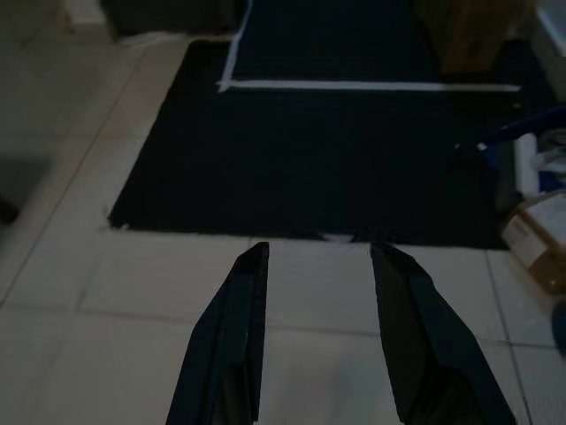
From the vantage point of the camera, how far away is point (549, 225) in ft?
2.37

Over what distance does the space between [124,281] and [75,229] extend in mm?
218

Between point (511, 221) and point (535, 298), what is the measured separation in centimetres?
16.6

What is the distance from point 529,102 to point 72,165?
1367mm

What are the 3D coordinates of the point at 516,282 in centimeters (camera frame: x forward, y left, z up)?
(77.8, -50.1, -16.0)

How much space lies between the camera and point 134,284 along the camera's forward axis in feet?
2.71

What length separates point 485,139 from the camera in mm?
995

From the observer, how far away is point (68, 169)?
1.04 meters

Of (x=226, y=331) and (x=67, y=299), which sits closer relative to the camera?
(x=226, y=331)

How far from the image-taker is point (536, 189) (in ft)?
2.70

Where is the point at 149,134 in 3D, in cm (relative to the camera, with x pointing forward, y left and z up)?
(111.2, 41.4, 22.7)

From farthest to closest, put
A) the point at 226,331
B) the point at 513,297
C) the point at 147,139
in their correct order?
the point at 147,139, the point at 513,297, the point at 226,331

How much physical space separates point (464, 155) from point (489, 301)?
0.41 m

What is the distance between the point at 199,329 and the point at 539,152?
3.691 ft

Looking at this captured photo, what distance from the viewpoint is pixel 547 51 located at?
1.14m

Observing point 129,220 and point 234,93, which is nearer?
point 129,220

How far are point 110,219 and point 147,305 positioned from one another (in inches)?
10.87

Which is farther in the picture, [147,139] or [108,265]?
[147,139]

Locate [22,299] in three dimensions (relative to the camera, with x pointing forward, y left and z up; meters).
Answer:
(0.827, 0.601, -0.211)

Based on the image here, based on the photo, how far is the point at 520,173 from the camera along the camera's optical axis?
2.810ft

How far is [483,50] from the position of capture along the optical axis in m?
1.12

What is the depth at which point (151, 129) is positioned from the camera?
112.3cm

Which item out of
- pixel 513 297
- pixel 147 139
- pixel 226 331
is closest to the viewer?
pixel 226 331
